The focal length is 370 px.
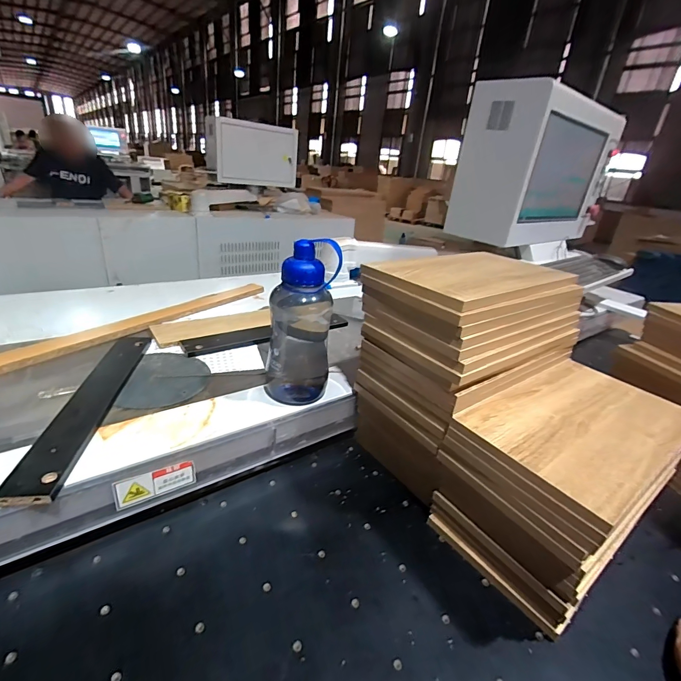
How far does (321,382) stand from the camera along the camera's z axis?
645mm

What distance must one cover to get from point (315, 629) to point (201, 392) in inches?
15.17

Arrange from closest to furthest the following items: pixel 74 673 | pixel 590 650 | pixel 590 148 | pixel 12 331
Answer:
1. pixel 74 673
2. pixel 590 650
3. pixel 12 331
4. pixel 590 148

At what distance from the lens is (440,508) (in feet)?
1.835

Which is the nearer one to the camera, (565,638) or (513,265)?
(565,638)

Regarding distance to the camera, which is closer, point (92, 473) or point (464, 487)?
point (92, 473)

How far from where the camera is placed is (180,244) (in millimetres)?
2175

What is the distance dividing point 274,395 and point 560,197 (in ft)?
3.303

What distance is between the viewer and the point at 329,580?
19.13 inches

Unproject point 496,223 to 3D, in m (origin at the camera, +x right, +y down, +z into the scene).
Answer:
(0.455, -0.340, 1.086)

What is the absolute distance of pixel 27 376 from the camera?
624mm

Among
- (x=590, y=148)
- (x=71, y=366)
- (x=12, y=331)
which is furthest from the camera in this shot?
(x=590, y=148)

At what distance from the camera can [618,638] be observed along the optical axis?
1.508ft

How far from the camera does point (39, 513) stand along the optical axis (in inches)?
17.15

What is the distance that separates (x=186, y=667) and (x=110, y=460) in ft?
0.819

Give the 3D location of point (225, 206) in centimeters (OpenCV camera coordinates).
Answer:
(-78.3, -91.6, 254.8)

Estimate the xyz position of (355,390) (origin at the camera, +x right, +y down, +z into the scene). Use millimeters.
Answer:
(27, 91, 683)

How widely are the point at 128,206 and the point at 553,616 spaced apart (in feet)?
8.694

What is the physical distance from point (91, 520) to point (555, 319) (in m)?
0.748

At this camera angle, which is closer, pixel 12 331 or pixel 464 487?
pixel 464 487

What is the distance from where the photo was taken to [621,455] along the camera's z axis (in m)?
0.468

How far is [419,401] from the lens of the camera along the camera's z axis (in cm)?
55.5

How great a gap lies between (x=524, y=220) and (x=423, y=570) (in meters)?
0.952
